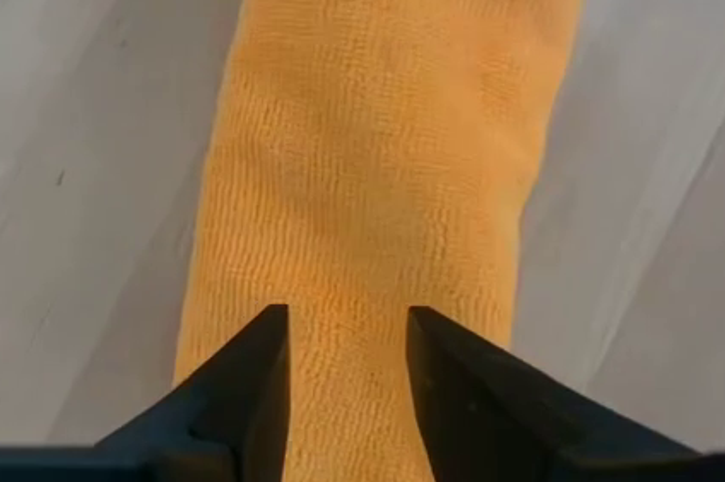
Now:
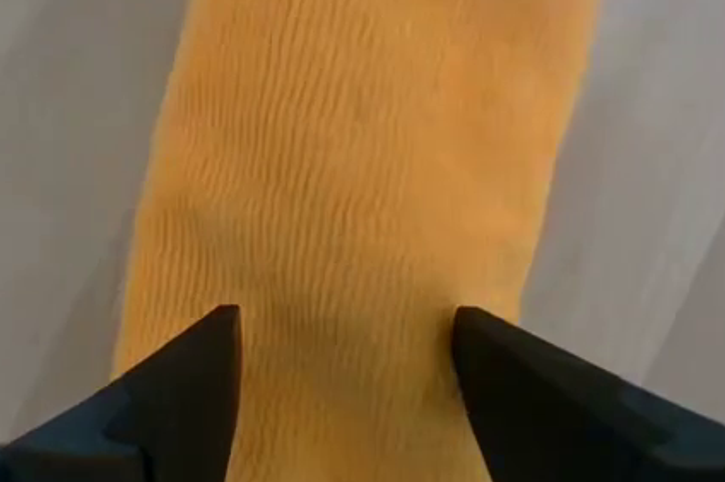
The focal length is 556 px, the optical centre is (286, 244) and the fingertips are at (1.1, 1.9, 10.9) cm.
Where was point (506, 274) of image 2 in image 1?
[512, 195]
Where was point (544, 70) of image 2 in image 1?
[541, 30]
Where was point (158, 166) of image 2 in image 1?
[225, 117]
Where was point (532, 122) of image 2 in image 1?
[532, 74]
